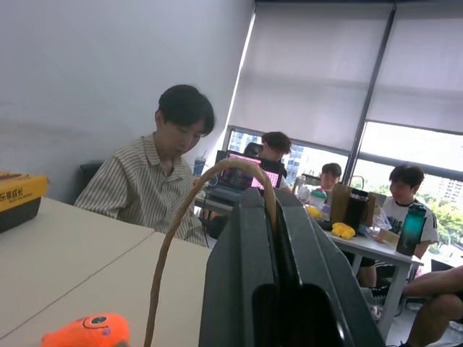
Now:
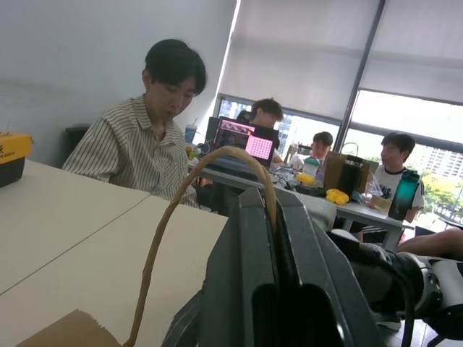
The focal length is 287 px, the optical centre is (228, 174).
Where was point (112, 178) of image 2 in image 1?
[121, 213]
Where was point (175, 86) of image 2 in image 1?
[185, 127]
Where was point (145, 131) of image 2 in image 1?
[154, 168]
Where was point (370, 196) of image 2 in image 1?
[377, 229]
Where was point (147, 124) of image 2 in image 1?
[156, 161]
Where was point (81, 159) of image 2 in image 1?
[92, 195]
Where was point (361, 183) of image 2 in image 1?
[367, 216]
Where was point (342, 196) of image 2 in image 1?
[348, 231]
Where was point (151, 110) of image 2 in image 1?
[160, 148]
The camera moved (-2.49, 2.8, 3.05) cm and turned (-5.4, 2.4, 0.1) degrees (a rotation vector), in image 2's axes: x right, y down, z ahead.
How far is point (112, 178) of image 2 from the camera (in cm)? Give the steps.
Same point in image 1: (121, 213)
Lens distortion: small
Without the rotation = (121, 213) rotated by (5.4, -2.4, -0.1) degrees = (108, 186)
Shift in y = 186 - 178 = 8 px, too small to triangulate
Depth by eye ≈ 101.0 cm
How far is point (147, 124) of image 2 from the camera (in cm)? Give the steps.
Same point in image 1: (156, 161)
Lens distortion: small
Without the rotation = (156, 161) rotated by (5.4, -2.4, -0.1) degrees = (142, 134)
Shift in y = 134 - 124 = 10 px
Pixels from centre = 134 - 174 = -40 px
Depth = (focal length · move down - pixels from centre · move ahead) / shift = (287 · 2.8 - (-40) · 3.05) / 10 = (803.6 - (-122)) / 10 = 925.6 / 10 = 92.6 cm
